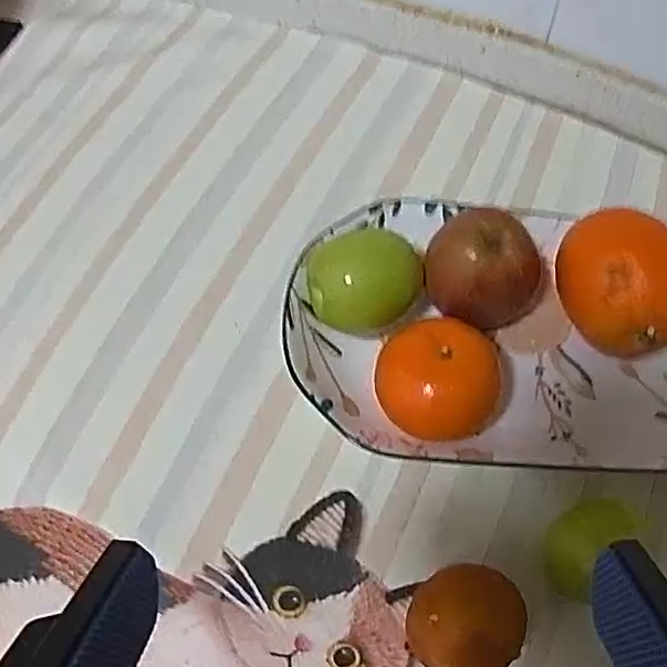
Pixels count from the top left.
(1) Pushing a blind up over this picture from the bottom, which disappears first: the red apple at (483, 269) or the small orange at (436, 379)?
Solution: the small orange
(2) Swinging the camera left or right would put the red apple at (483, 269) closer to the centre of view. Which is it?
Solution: right
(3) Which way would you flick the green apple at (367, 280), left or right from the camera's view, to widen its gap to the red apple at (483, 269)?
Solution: left
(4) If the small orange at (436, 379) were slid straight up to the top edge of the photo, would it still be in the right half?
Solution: yes
